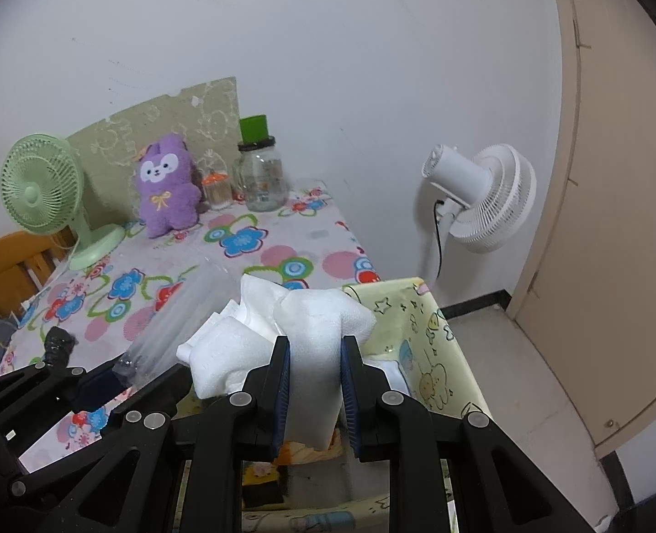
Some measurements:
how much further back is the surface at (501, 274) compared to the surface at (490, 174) Estimated 51.3 centimeters.
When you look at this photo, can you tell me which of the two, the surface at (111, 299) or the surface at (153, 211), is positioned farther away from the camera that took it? That would be the surface at (153, 211).
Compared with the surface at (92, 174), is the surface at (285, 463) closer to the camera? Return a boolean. True
